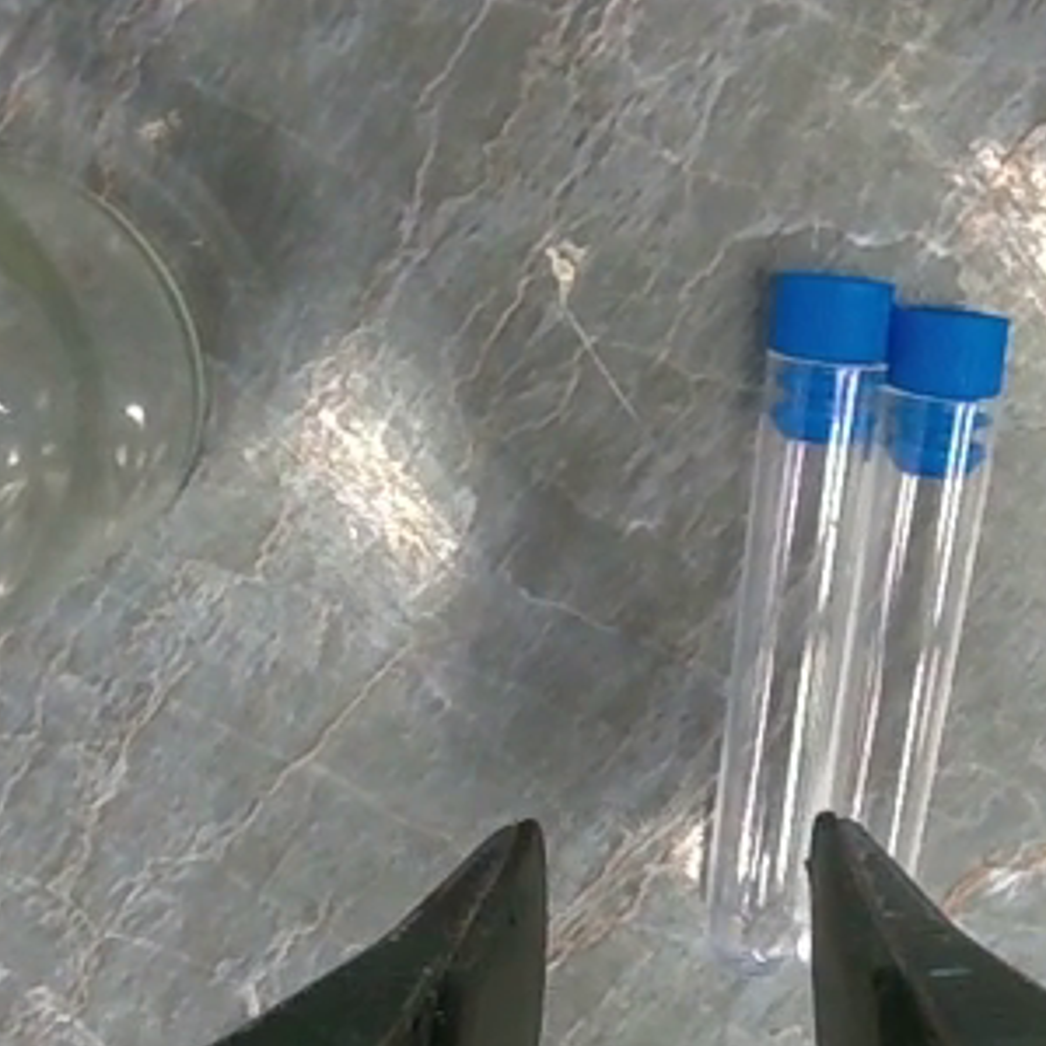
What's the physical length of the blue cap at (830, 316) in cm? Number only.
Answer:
1.3
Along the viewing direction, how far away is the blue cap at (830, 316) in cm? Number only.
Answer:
14.3
